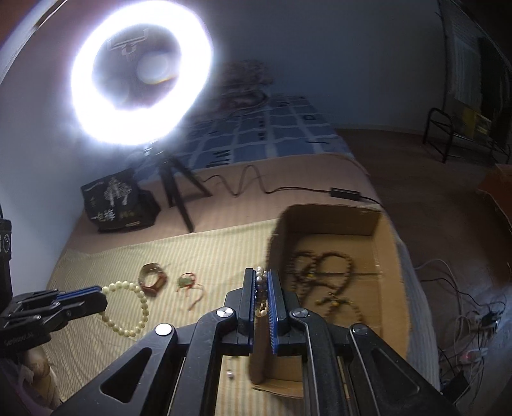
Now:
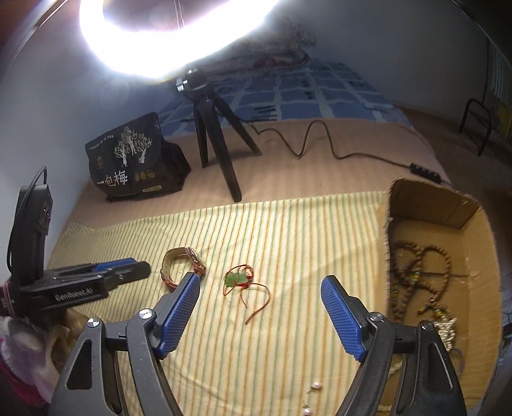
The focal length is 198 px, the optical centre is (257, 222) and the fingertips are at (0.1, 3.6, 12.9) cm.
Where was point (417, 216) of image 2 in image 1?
[323, 230]
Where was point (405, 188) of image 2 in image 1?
[302, 211]
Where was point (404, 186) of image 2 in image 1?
[300, 209]
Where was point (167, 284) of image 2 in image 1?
[142, 287]
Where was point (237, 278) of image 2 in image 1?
[185, 281]
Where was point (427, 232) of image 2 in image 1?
[332, 242]
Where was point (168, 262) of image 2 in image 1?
[143, 274]
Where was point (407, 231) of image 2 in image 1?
[310, 243]
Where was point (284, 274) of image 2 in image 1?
[214, 278]
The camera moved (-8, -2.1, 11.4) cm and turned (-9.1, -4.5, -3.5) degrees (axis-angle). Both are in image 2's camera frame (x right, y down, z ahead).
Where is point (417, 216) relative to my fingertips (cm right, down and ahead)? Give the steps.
In image 1: (323, 230)
Lens distortion: too large to triangulate
Estimated depth ≈ 20.1 cm
Right of the camera ≈ 21.5 cm
Down from the camera ≈ -0.8 cm
Offset = (right, down, depth) - fingertips = (21.5, -0.8, 20.1) - (0.1, 3.6, 12.9) = (21.4, -4.4, 7.2) cm
Between the fingers? no
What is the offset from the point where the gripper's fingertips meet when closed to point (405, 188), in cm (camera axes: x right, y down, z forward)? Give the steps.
In image 1: (302, 211)
Lens distortion: too large to triangulate
Estimated depth ≈ 18.2 cm
Right of the camera ≈ 17.4 cm
Down from the camera ≈ -4.0 cm
Offset = (right, down, depth) - fingertips = (17.4, -4.0, 18.2) - (0.1, 3.6, 12.9) = (17.3, -7.6, 5.3) cm
Between the fingers? no
